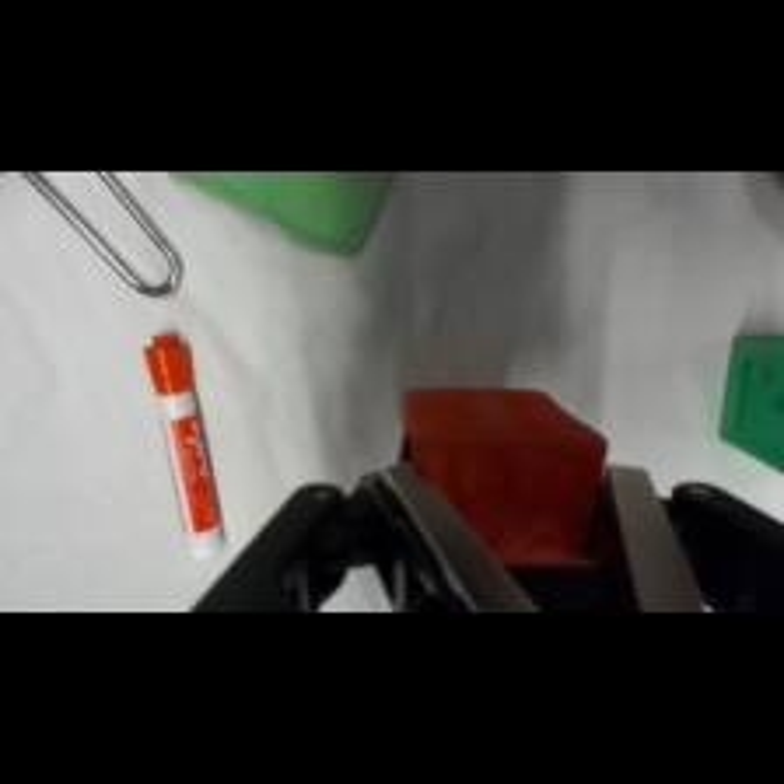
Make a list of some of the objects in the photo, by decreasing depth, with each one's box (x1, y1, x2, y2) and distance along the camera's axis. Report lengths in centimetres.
1. red marker: [144, 336, 224, 560]; 20.6 cm
2. green block: [721, 336, 784, 472]; 20.3 cm
3. green plastic object: [172, 172, 388, 252]; 17.9 cm

